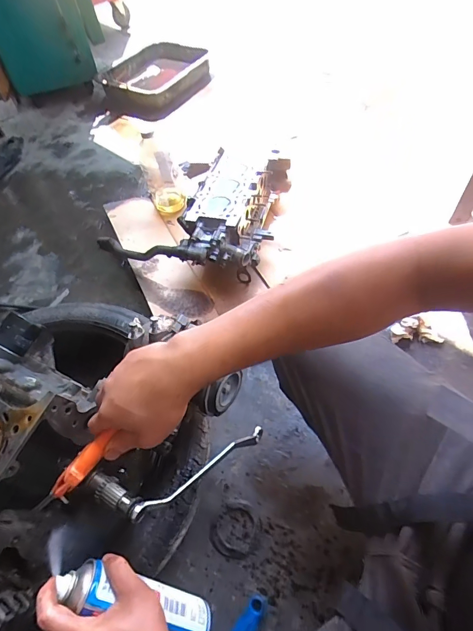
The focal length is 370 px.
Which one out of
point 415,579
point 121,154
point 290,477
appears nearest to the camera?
point 415,579

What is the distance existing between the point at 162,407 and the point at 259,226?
2.720 ft

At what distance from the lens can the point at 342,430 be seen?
0.533 metres

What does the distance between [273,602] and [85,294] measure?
34.77 inches

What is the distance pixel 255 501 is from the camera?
74.4 centimetres

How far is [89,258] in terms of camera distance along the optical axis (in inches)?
47.40

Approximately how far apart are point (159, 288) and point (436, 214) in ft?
2.822

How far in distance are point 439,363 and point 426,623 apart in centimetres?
62.8

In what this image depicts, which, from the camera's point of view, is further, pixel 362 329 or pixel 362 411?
pixel 362 411

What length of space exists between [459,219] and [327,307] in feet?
2.914

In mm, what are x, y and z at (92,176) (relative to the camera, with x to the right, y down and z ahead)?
(-559, -540, 1451)

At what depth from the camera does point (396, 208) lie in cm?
108.6

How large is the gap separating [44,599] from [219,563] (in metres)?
0.399

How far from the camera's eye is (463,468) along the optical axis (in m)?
0.432

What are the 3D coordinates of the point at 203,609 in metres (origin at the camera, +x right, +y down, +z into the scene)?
(-0.040, 0.355, 0.451)

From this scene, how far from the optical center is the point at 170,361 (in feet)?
1.104

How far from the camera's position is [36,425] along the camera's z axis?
45.0 cm

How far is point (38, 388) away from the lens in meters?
0.638

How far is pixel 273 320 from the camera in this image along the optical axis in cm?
33.6

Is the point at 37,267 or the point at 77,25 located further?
the point at 77,25

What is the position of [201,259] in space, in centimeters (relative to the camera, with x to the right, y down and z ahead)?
(-8.8, -14.0, 93.9)

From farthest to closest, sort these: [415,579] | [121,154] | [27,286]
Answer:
[121,154], [27,286], [415,579]
